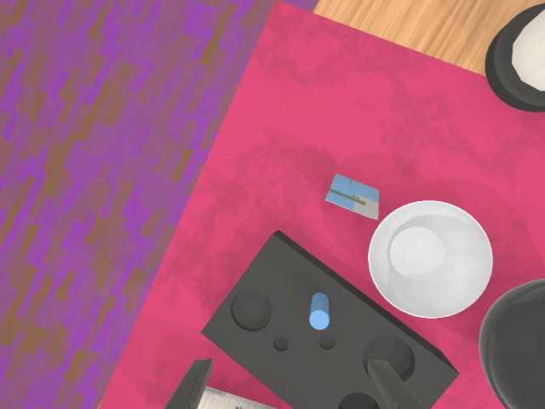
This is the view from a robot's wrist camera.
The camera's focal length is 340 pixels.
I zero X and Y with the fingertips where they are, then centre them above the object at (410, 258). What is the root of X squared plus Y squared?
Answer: 11 centimetres
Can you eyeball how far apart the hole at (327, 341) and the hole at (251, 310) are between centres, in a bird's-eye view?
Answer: 7 centimetres
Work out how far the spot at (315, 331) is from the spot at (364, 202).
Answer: 12 centimetres
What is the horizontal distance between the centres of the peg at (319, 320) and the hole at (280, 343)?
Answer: 5 centimetres
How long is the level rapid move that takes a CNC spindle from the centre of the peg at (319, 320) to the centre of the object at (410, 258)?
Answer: 10 centimetres
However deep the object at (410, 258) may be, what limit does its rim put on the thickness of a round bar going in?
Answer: 10 centimetres
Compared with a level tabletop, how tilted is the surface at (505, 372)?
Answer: 52°
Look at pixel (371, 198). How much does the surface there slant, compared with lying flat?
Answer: 66°
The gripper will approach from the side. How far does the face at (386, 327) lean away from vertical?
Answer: 90°
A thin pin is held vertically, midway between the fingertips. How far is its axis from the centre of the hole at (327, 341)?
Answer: 5 centimetres
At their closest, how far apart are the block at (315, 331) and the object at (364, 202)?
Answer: 5 centimetres
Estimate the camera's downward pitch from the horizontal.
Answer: 81°
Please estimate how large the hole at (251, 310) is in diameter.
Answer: 4 centimetres
